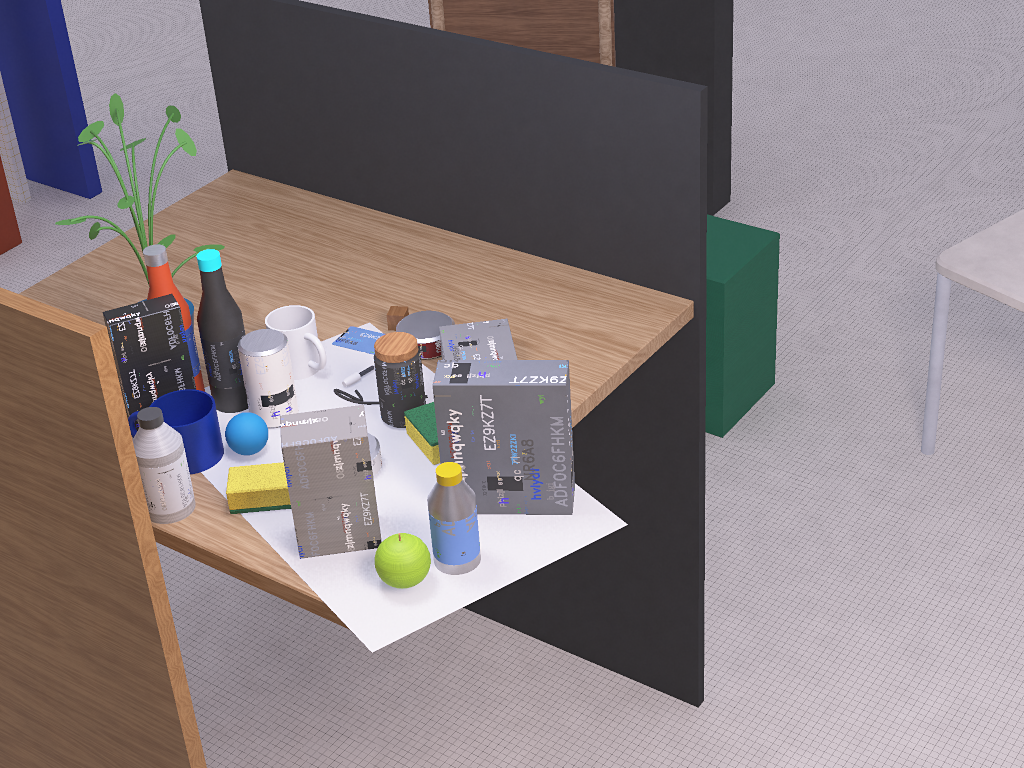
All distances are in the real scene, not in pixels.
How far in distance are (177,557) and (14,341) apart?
187.0 cm

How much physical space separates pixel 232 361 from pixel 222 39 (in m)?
0.769

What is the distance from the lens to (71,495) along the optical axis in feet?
5.264

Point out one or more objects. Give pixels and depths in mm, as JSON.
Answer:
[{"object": "mug", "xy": [299, 339], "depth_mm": 2310}]

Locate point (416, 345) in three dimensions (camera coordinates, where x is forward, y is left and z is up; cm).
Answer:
(217.8, 12.5, 5.0)

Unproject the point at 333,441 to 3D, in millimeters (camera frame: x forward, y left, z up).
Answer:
(1925, 206, -66)

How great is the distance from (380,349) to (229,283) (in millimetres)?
505

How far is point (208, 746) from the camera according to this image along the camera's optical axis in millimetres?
2900

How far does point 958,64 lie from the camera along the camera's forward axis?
5.130 m

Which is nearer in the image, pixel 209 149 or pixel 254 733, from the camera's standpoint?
pixel 254 733

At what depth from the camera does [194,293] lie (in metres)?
2.566

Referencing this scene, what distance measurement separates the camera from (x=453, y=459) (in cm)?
201.8

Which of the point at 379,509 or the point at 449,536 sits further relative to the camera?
the point at 379,509

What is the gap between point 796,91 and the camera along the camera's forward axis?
5034 mm

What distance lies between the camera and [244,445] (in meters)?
2.165

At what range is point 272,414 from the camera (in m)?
2.229

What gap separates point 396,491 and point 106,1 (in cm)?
442.1

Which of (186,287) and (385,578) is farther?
(186,287)
